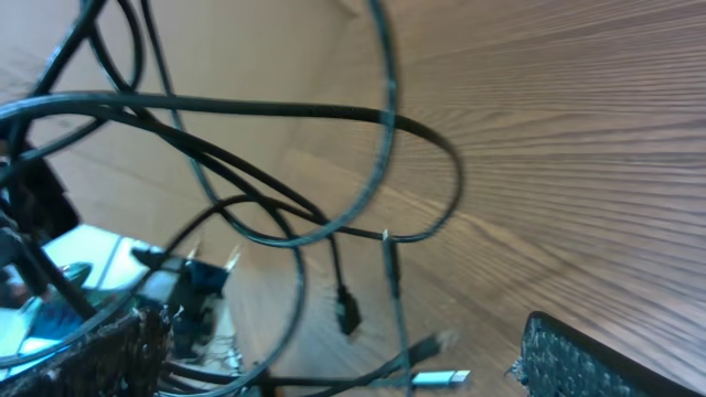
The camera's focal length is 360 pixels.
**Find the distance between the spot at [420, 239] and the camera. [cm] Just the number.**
41.8

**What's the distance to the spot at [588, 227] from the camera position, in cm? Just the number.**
27.4

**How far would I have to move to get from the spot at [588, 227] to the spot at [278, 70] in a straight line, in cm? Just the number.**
85.4

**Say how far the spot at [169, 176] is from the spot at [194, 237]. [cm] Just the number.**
17.1

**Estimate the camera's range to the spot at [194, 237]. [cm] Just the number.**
93.9

